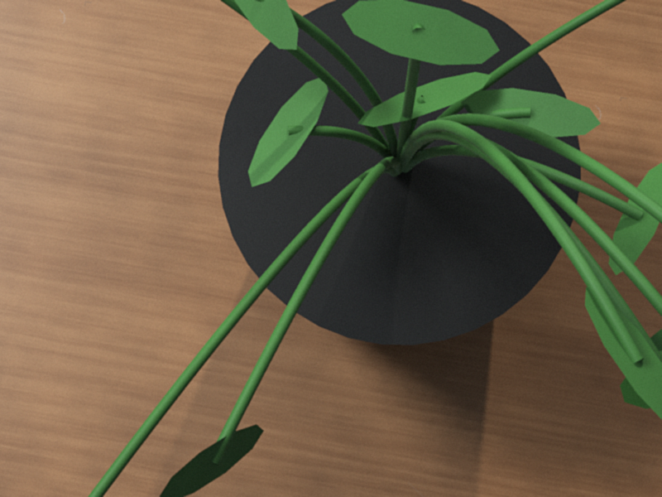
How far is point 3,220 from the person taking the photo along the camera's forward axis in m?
1.072

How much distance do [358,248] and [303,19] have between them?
6.18 inches

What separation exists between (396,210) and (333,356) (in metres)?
0.144

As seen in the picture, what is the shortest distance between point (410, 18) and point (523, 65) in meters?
0.280

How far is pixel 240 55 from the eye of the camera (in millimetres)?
1085

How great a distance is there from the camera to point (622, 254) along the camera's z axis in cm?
68.7

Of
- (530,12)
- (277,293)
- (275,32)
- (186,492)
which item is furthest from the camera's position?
(530,12)

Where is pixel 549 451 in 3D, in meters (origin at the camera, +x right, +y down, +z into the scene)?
(0.101, 0.094, 1.054)

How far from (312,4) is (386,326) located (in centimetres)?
22.2

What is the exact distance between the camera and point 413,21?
0.671 meters

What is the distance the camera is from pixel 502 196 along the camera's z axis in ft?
3.072

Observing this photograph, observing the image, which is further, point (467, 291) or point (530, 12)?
point (530, 12)

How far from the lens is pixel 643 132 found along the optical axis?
107.9 centimetres

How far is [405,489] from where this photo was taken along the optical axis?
105.1 cm

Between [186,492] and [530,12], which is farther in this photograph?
[530,12]

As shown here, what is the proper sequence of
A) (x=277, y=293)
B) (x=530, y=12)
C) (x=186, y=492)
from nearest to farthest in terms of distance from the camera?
(x=186, y=492), (x=277, y=293), (x=530, y=12)

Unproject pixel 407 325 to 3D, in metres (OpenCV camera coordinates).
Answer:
(0.031, 0.032, 0.928)

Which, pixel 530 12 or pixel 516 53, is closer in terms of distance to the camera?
pixel 516 53

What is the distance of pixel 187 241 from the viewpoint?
1.070 metres

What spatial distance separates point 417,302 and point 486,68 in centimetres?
10.2

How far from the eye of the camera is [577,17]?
840mm

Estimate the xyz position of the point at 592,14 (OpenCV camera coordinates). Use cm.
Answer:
(9.6, -8.6, 83.8)

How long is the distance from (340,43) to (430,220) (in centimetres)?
8.3
